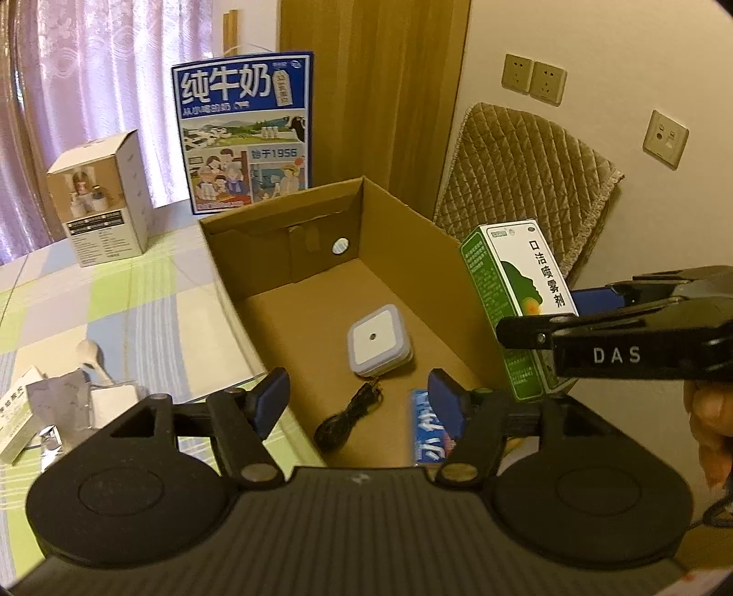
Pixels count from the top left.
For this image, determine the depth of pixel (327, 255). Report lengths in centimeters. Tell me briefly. Judging by eye, pixel (327, 255) is 45.9 centimetres from the camera.
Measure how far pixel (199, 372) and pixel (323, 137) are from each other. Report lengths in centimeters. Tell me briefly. Between pixel (199, 372) and pixel (323, 137), the distance is 56.3 centimetres.
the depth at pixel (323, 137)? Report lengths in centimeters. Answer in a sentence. Seen from the camera, pixel (323, 137) lies at a depth of 69.4 centimetres.
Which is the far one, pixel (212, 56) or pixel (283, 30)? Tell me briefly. For pixel (212, 56) versus pixel (283, 30), the deeper object is pixel (212, 56).
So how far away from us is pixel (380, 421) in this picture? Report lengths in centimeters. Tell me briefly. In camera coordinates, pixel (380, 421) has a depth of 31.6 centimetres.
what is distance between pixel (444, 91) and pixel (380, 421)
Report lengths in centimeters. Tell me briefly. From pixel (444, 91) to pixel (380, 421) it is 82.5 centimetres.
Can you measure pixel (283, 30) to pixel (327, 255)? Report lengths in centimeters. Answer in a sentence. The actual distance between pixel (283, 30) and pixel (327, 255) is close to 45.4 centimetres.
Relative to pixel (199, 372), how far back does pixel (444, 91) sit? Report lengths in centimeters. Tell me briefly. Depth-wise, pixel (444, 91) exceeds pixel (199, 372) by 43.3 centimetres.
